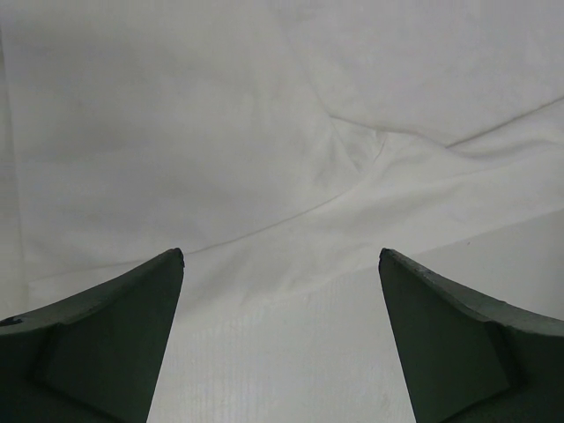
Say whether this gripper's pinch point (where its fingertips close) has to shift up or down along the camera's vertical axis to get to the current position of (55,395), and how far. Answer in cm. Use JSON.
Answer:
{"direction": "down", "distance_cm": 1.8}

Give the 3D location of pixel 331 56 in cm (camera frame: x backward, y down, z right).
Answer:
(-23.0, -10.7, 3.2)

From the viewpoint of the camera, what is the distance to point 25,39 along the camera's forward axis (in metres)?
0.168

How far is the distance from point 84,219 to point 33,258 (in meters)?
0.033

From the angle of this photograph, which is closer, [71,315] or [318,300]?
[71,315]

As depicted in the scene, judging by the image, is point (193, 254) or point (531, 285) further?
point (531, 285)

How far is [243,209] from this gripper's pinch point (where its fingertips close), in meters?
0.079

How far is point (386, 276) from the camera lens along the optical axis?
0.142 metres

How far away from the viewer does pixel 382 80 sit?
0.247 meters

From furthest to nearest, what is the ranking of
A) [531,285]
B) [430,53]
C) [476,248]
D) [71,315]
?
[531,285]
[476,248]
[430,53]
[71,315]

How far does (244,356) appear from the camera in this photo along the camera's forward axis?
0.246 meters

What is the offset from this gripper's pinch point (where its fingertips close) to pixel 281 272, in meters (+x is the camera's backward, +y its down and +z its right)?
(-0.095, 0.022, 0.000)

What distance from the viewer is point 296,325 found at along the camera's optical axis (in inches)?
10.15

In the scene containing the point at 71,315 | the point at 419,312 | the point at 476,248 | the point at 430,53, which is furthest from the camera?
the point at 476,248

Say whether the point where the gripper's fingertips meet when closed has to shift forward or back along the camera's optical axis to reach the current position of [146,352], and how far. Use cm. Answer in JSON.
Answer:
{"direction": "back", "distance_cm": 3.9}

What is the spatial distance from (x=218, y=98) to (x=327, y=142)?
0.077m

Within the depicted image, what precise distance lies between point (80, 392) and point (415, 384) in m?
0.095

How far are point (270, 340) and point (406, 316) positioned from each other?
0.505 ft

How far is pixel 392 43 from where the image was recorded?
0.245 meters

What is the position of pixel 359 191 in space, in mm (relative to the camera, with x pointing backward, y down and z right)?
(-251, -18, 54)

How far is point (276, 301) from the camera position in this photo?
0.813 feet

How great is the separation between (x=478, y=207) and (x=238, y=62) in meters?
0.238

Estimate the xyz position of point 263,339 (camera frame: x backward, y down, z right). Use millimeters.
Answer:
(-249, 89, -15)

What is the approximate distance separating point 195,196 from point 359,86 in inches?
5.39

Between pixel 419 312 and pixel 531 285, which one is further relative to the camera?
pixel 531 285

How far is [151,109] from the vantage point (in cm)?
19.3

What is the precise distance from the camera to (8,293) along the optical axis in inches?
7.27
